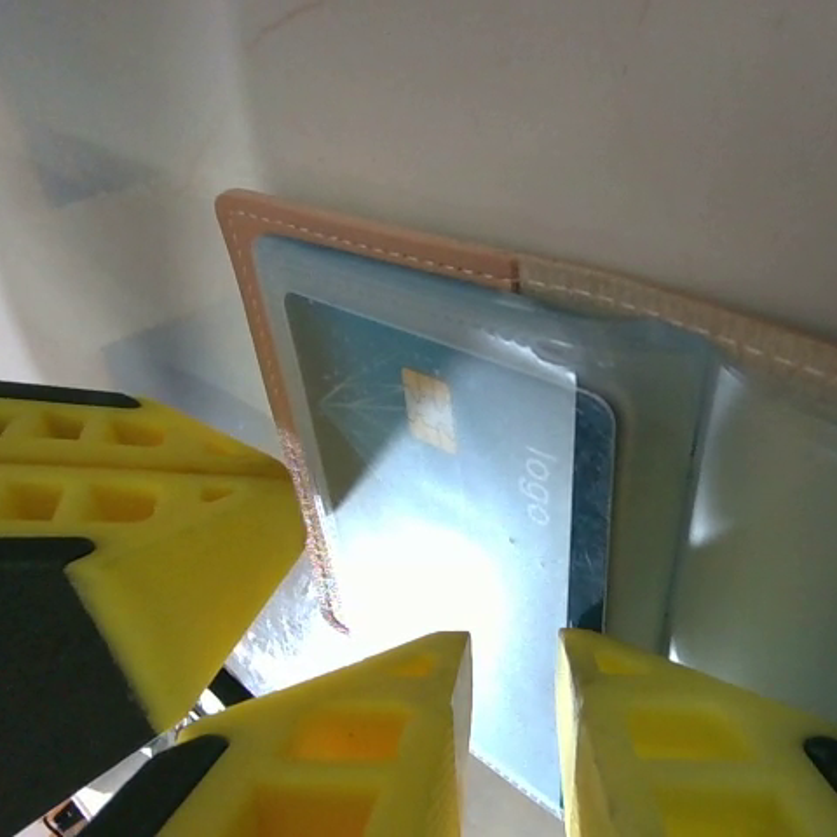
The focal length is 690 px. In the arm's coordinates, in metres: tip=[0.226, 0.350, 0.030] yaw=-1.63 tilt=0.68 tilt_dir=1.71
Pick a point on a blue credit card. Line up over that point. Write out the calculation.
Blue credit card: pixel (457, 471)
Where the gripper would land: (555, 621)
Error right in the image ≈ -0.016 m
Error up in the image ≈ 0.020 m
Image right, in the arm's axes = (cos(yaw), sin(yaw)) = (cos(-1.63), sin(-1.63)) = (-0.059, -0.998)
Image up, in the arm's axes = (-sin(yaw), cos(yaw)) = (0.998, -0.059)
Move = error right × image right + error up × image up = -0.016 × (-0.059, -0.998) + 0.020 × (0.998, -0.059) = (0.021, 0.015) m
New position = tip + move = (0.226, 0.350) + (0.021, 0.015) = (0.247, 0.365) m
Distance to move = √(0.021² + 0.015²) = 0.026 m
Lined up already (within 0.02 m)? 0.026 ≥ 0.02, so no
